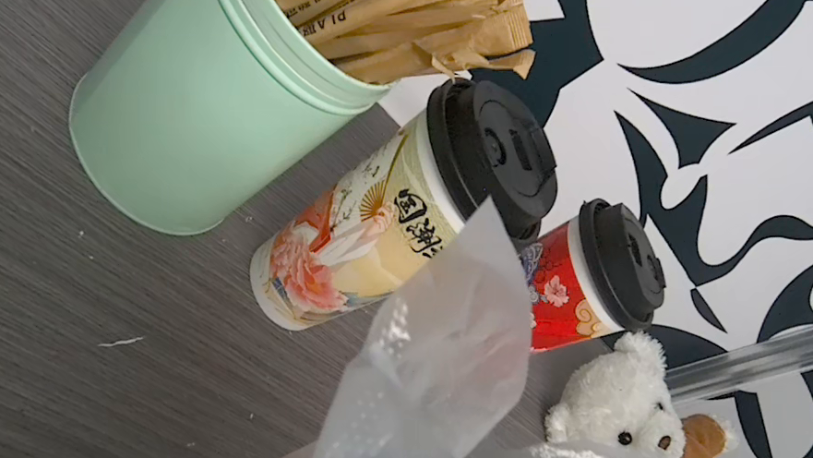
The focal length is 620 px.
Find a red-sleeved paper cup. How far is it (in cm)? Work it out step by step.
Pixel: (591, 268)
Opposite edges: (576, 218), (603, 334)
Size in the image = √((603 - 576)² + (334 - 218)²) = 119 px
Real size ≈ 7.2 cm
Depth = focal length · real size / size in the image = 620 · 7.2 / 119 = 37.5 cm
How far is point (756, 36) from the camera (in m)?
0.536
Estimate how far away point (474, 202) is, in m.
0.285
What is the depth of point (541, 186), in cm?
31.5
